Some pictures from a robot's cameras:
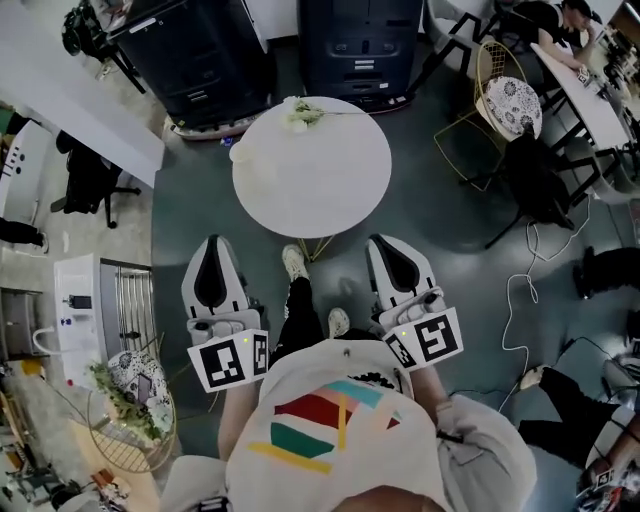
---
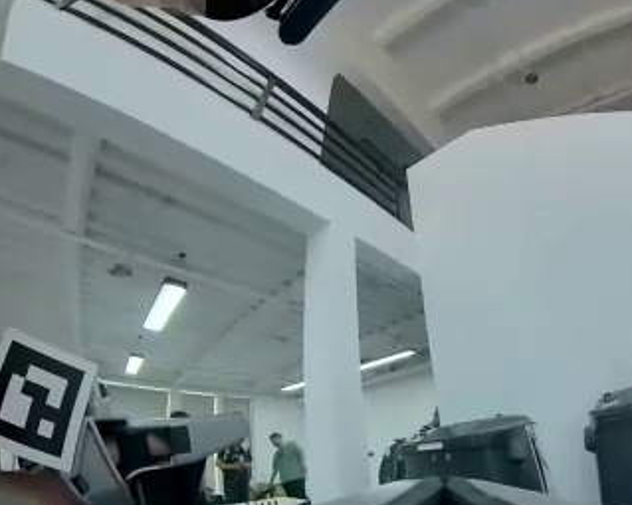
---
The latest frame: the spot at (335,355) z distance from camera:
154 centimeters.
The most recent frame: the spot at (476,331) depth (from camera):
184 centimeters.
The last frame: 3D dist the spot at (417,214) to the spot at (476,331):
138 centimeters.
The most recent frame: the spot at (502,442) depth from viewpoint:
83 centimeters.
